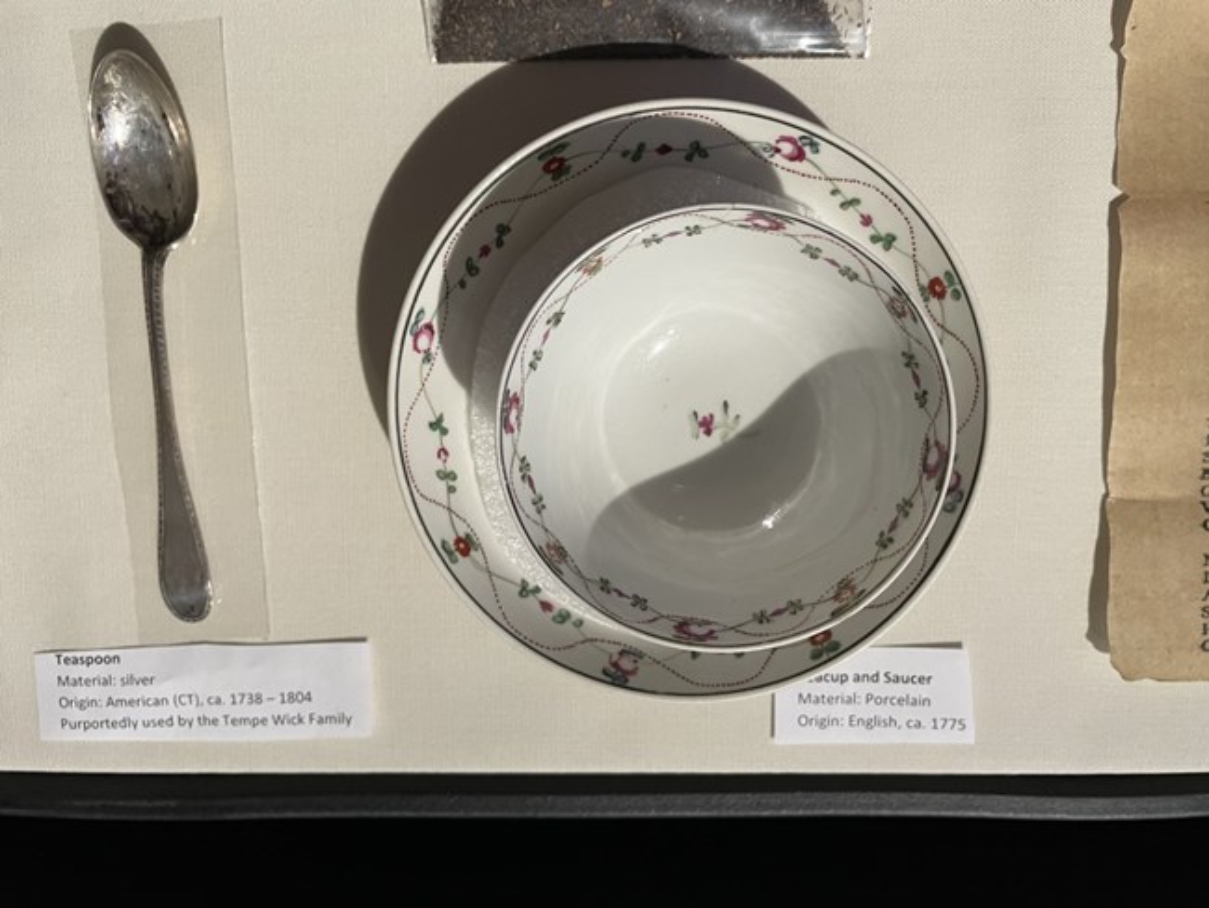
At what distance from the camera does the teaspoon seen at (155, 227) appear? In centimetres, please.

35.6

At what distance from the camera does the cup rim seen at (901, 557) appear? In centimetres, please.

33.2

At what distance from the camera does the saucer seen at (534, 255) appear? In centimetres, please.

33.6

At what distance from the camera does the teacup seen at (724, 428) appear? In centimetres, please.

35.6

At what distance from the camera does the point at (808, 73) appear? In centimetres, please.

35.5

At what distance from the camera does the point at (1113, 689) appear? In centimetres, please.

37.0

